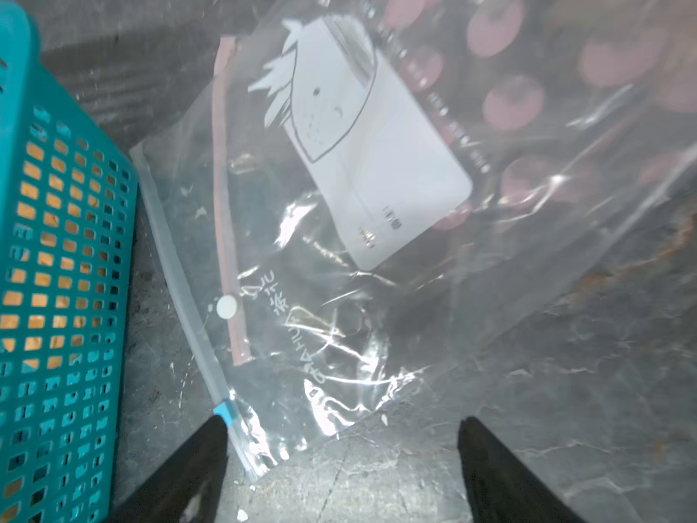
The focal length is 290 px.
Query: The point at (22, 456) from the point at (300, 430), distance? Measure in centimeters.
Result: About 14.3 centimeters, straight-line.
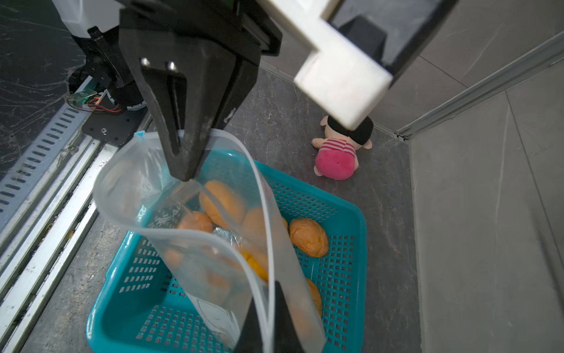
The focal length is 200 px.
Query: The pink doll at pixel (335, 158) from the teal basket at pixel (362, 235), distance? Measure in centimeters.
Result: About 16.8 centimeters, straight-line.
